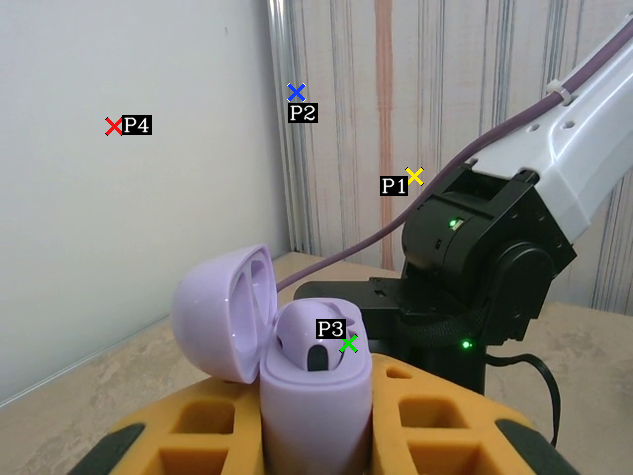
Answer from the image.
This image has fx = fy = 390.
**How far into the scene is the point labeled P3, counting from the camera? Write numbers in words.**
seventy-five millimetres

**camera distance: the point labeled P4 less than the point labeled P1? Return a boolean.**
true

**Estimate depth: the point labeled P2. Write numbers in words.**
nine hundred thirty-three millimetres

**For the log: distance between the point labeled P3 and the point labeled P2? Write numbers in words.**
nine hundred thirty-six millimetres

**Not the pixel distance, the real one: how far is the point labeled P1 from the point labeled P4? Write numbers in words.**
five hundred ninety-one millimetres

